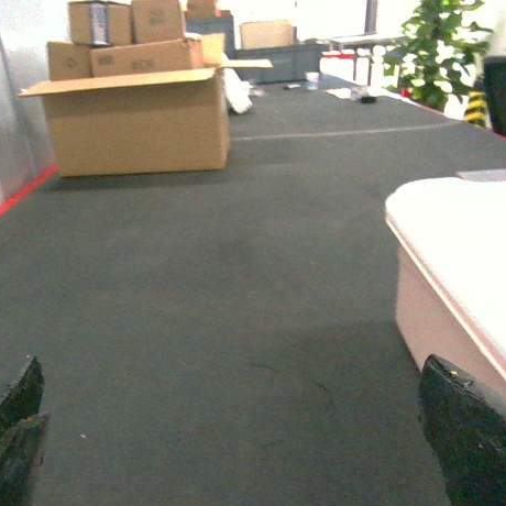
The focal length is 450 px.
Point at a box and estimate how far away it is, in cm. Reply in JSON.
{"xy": [160, 21], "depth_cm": 109.1}
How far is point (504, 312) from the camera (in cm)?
26.6
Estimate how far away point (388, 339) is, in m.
0.501
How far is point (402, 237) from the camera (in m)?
0.404
